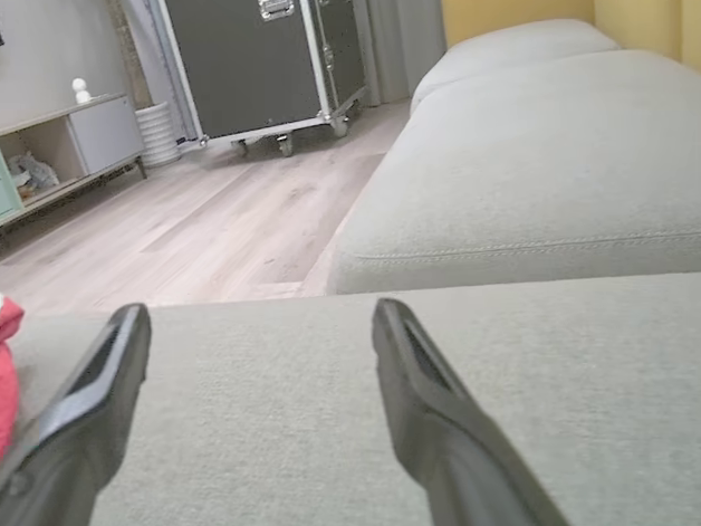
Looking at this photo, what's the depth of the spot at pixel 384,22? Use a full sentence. The spot at pixel 384,22 sits 3.42 m from the camera.
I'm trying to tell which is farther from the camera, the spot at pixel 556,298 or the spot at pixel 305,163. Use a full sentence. Comparing how far the spot at pixel 556,298 and the spot at pixel 305,163 are from the camera, the farther is the spot at pixel 305,163.
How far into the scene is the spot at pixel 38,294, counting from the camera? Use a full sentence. Judging by eye, the spot at pixel 38,294 is 1.67 m from the camera.
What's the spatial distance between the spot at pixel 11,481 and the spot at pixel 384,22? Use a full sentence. The distance from the spot at pixel 11,481 to the spot at pixel 384,22 is 3.67 m.
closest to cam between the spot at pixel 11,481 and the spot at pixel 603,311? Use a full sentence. Looking at the spot at pixel 11,481 and the spot at pixel 603,311, the camera sits closer to the spot at pixel 11,481.
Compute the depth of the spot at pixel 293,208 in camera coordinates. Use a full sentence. Looking through the camera, the spot at pixel 293,208 is about 1.94 m away.
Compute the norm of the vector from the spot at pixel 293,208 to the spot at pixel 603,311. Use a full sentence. The distance of the spot at pixel 293,208 from the spot at pixel 603,311 is about 1.62 m.
